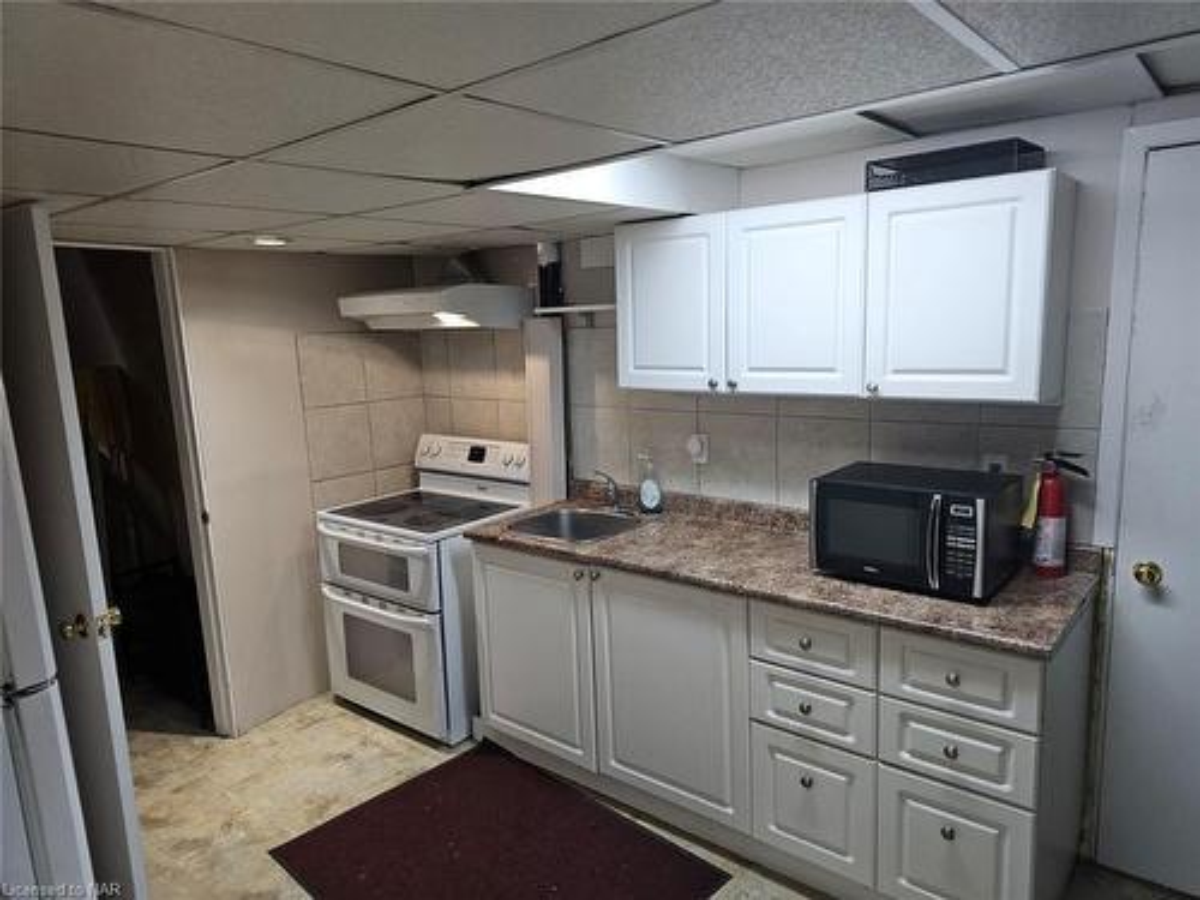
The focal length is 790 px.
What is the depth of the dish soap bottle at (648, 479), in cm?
301.2
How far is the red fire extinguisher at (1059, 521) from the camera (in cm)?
212.1
